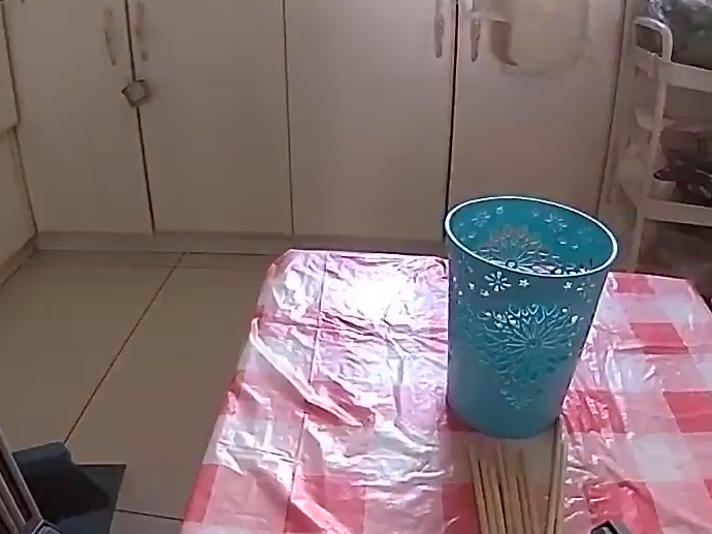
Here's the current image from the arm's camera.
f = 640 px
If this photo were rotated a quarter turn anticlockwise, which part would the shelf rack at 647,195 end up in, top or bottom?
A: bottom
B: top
B

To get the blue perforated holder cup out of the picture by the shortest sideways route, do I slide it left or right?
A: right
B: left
A

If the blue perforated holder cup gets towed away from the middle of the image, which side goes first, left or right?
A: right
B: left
A

